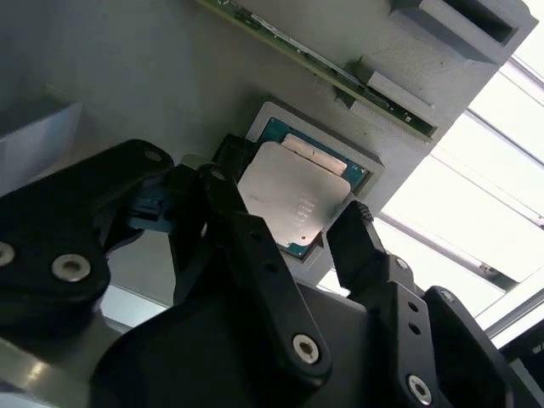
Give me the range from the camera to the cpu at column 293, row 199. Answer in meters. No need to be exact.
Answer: 0.14 m
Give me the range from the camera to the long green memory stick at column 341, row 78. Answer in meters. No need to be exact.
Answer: 0.12 m
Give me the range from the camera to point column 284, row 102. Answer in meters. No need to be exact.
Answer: 0.14 m
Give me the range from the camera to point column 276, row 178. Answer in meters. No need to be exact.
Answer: 0.14 m
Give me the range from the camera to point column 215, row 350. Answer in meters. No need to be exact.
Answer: 0.07 m
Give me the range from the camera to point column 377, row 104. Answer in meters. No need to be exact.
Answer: 0.12 m
